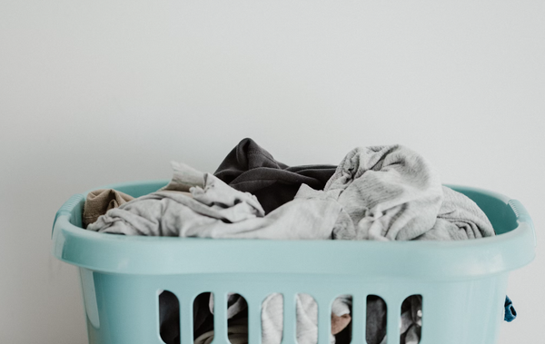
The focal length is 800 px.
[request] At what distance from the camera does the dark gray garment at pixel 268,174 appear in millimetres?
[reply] Somewhere near 1001 millimetres.
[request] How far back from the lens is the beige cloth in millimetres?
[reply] Approximately 1002 millimetres.
